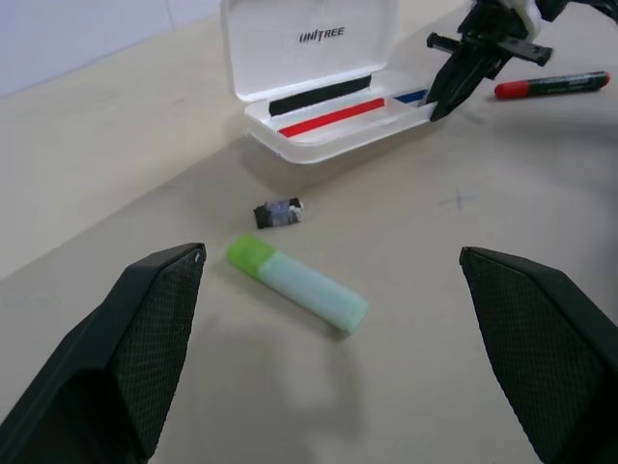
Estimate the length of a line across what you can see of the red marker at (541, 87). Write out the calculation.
Actual span ≈ 12.1 cm
Opposite edges: (494, 93), (608, 80)
Span in the image = sqrt((608 - 494)^2 + (93 - 80)^2) = 115 px
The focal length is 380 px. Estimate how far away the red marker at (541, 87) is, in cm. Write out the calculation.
Distance from the camera = focal length * actual span / span in the image = 380 * 12.1 / 115 = 40.0 cm
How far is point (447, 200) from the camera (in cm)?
28.6
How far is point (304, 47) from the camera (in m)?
0.32
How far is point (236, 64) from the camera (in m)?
0.29
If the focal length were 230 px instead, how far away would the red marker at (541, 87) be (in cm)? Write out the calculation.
Distance from the camera = focal length * actual span / span in the image = 230 * 12.1 / 115 = 24.2 cm
